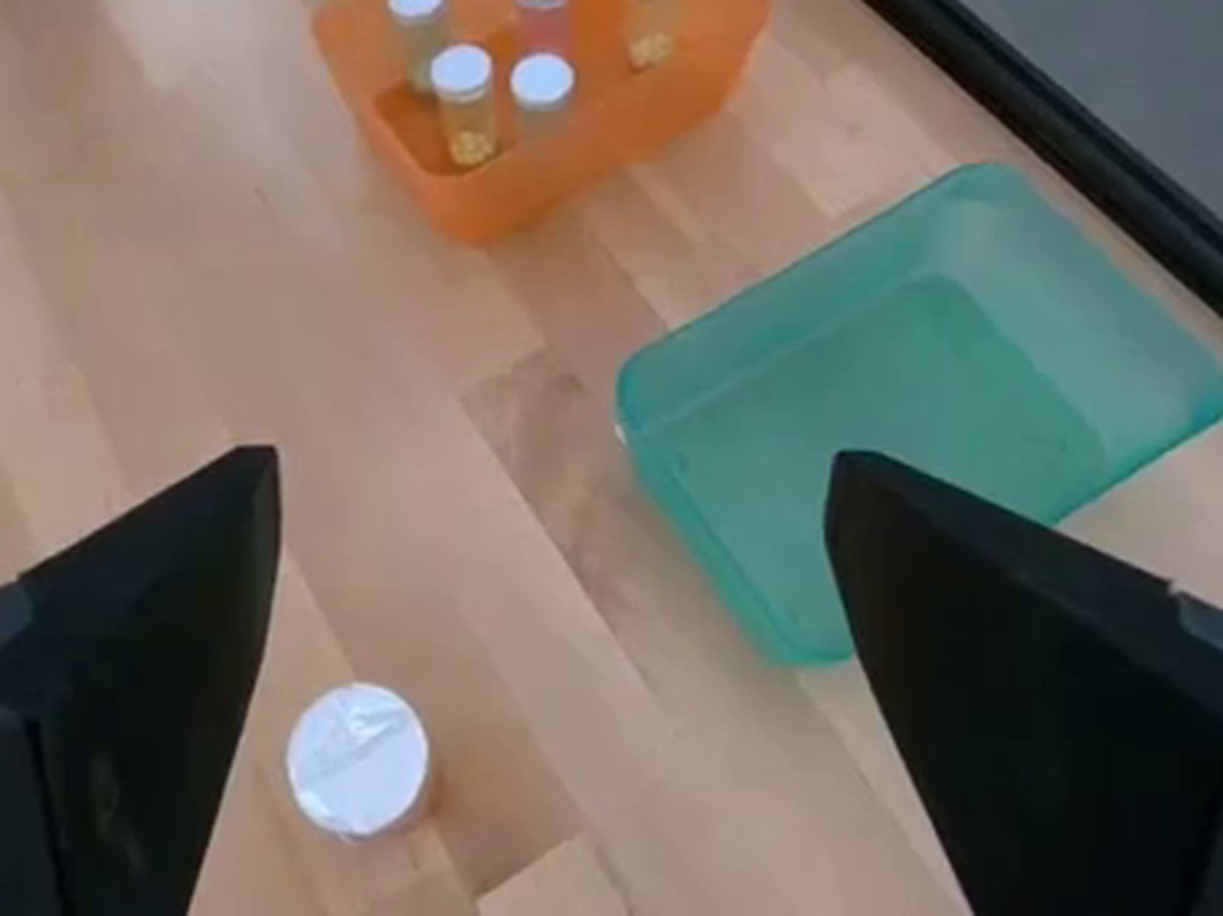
| the white cap located at (361, 740) physical width | 5 centimeters. |
| sensor-to-white cap located at (361, 740) distance | 34 centimeters. |
